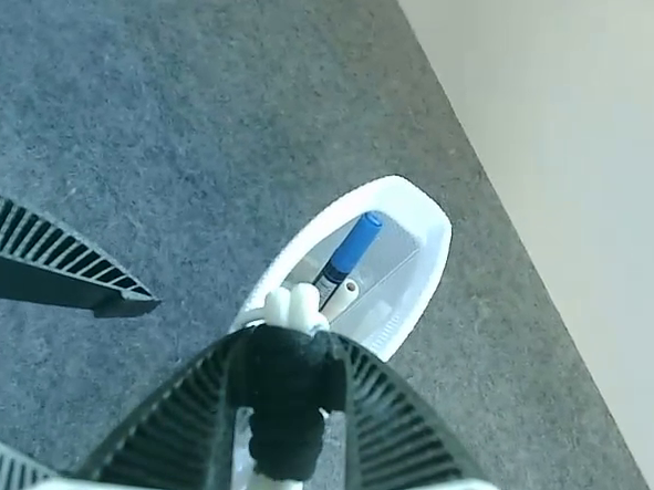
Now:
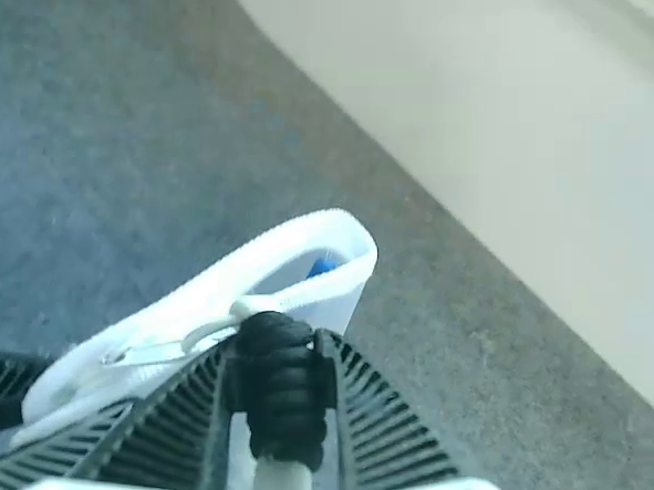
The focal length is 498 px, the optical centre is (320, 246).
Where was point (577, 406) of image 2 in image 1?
[544, 390]
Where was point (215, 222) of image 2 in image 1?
[263, 111]
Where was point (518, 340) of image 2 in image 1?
[512, 315]
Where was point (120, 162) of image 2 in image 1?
[184, 16]
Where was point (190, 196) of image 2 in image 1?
[245, 76]
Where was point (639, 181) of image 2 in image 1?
out of view
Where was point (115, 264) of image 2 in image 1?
[158, 122]
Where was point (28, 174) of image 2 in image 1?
out of view
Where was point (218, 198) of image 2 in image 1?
[272, 88]
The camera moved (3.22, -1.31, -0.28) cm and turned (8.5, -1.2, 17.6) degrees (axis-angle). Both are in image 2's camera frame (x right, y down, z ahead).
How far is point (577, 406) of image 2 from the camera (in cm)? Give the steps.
Same point in image 1: (544, 390)
Lens distortion: small
With the camera's turn undone = (544, 390) rotated by (-8.5, 1.2, -17.6) degrees = (614, 393)
Disparity in x = 614 − 577 = 37 px
Pixels from centre = 614 − 320 = 294 px
Depth = (focal length × move right − pixels from centre × move ahead) ÷ disparity = (498 × 3.22 − 294 × (-0.28)) ÷ 37 = (1603.56 − (-82.32)) ÷ 37 = 1685.88 ÷ 37 = 45.6 cm
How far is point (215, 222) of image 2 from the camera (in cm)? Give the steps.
Same point in image 1: (263, 111)
Lens distortion: small
With the camera's turn undone = (263, 111) rotated by (-8.5, 1.2, -17.6) degrees = (249, 208)
Disparity in x = 249 − 215 = 34 px
Pixels from centre = 249 − 320 = -71 px
Depth = (focal length × move right − pixels from centre × move ahead) ÷ disparity = (498 × 3.22 − (-71) × (-0.28)) ÷ 34 = (1603.56 − 19.88) ÷ 34 = 1583.68 ÷ 34 = 46.6 cm
